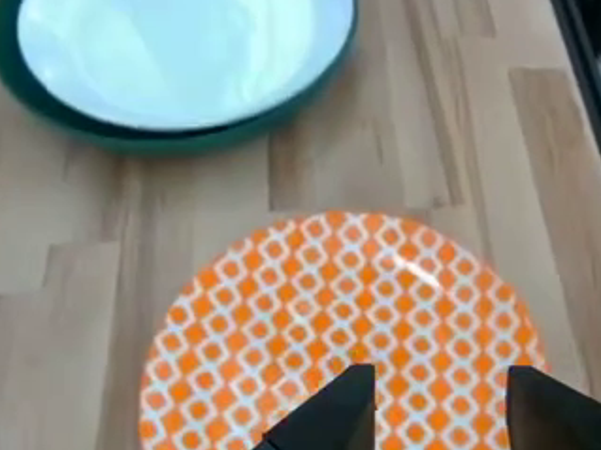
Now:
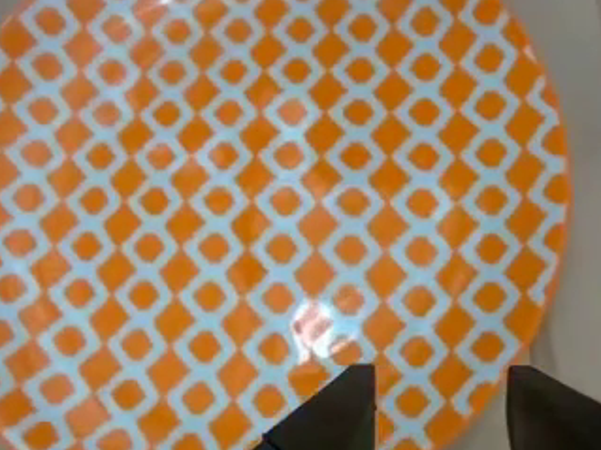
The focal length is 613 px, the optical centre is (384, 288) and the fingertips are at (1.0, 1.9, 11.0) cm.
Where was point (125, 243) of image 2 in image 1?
[268, 416]
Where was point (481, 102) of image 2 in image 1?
[498, 347]
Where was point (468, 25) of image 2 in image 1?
[490, 300]
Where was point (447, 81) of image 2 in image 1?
[477, 332]
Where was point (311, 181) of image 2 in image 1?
[392, 386]
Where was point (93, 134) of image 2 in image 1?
[249, 342]
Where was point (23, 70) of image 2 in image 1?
[210, 298]
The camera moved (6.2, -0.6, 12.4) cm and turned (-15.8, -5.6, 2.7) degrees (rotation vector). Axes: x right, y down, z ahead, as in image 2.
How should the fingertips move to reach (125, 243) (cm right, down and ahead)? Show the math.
In image 1: (268, 416)
Lens distortion: small
Corrected for the turn = (268, 416) rotated by (15.8, 5.6, -2.7) degrees = (333, 248)
Parallax in x = 333 - 125 = 208 px
Pixels from centre = 333 - 384 = -51 px
Depth = (focal length * move right - pixels from centre * move ahead) / parallax = (613 * 6.2 - (-51) * 12.4) / 208 = (3800.6 - (-632.4)) / 208 = 4433 / 208 = 21.3 cm
Right of the camera = (x - centre x) * depth / focal length = (125 - 384) * 21.3 / 613 = -9.0 cm
Down from the camera = (y - centre y) * depth / focal length = (243 - 288) * 21.3 / 613 = -1.6 cm
Offset = (right, down, depth) - fingertips = (-9.0, -1.6, 21.3) - (1.0, 1.9, 11.0) = (-10.0, -3.5, 10.3) cm
If I closed now, would that point be between the fingertips? no
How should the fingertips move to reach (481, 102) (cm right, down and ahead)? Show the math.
In image 1: (498, 347)
Lens distortion: small
Corrected for the turn = (498, 347) rotated by (15.8, 5.6, -2.7) degrees = (562, 169)
Parallax in x = 562 - 481 = 81 px
Pixels from centre = 562 - 384 = 178 px
Depth = (focal length * move right - pixels from centre * move ahead) / parallax = (613 * 6.2 - 178 * 12.4) / 81 = (3800.6 - 2207.2) / 81 = 1593.4 / 81 = 19.7 cm
Right of the camera = (x - centre x) * depth / focal length = (481 - 384) * 19.7 / 613 = 3.1 cm
Down from the camera = (y - centre y) * depth / focal length = (102 - 288) * 19.7 / 613 = -6.0 cm
Offset = (right, down, depth) - fingertips = (3.1, -6.0, 19.7) - (1.0, 1.9, 11.0) = (2.1, -7.9, 8.7) cm
If I closed now, would that point be between the fingertips? no
